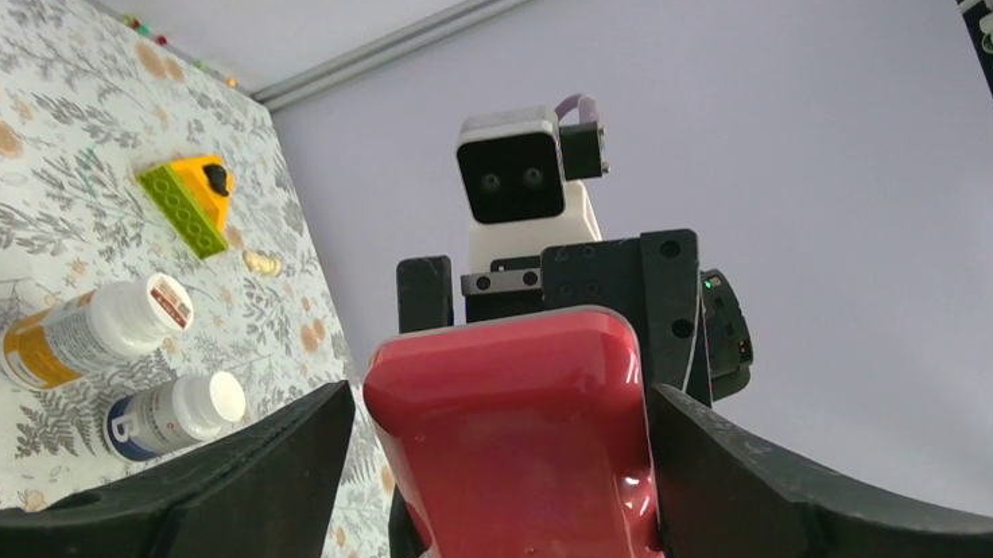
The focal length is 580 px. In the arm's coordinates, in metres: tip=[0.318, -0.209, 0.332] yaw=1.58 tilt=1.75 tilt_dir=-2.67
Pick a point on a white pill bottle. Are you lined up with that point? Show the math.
White pill bottle: at (107, 326)
Going straight down, the gripper lands: left of the image
Gap right in the image ≈ -0.036 m, after correcting for the viewing angle (in raw pixels, the point is right of the landing spot)
Gap up in the image ≈ 0.188 m
Image right, in the arm's axes = (cos(yaw), sin(yaw)) = (cos(1.58), sin(1.58)) = (-0.009, 1.000)
Image up, in the arm's axes = (-sin(yaw), cos(yaw)) = (-1.000, -0.009)
Move = gap right · image right + gap up · image up = -0.036 · (-0.009, 1.000) + 0.188 · (-1.000, -0.009) = (-0.188, -0.038) m
Goal = tip + move = (0.318, -0.209) + (-0.188, -0.038) = (0.130, -0.247) m
Distance to move = √((-0.188)² + (-0.038)²) = 0.192 m
Lined up (within 0.02 m)? 0.192 ≥ 0.02, so no
